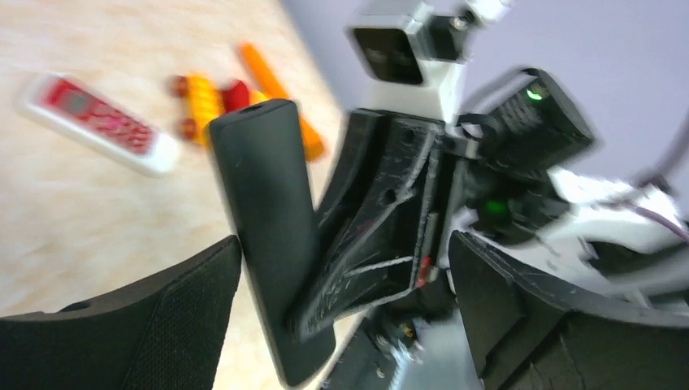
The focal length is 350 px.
Looking at this photo, is the surface at column 301, row 92 or the surface at column 485, row 336 farther from where the picture was taken? Answer: surface at column 301, row 92
What's the distance to the surface at column 333, row 198 from the camera position in inches? Number only. Answer: 7.6
Estimate depth: the surface at column 215, row 25. (Unit: inches) Number only. Answer: 23.0
Is it the case that the surface at column 527, row 277 lies farther from the camera than the surface at column 38, row 80? Reply YES or NO. Answer: NO
Depth reading at the surface at column 504, row 52 in inches? Number only. Answer: 28.1
Q: distance between the surface at column 215, row 25 and the surface at column 38, row 80 in inches? Number only. Answer: 12.3
I'd like to know the distance between the surface at column 527, row 277 and the surface at column 504, row 52. (Unit: inches) Number only. Answer: 29.0
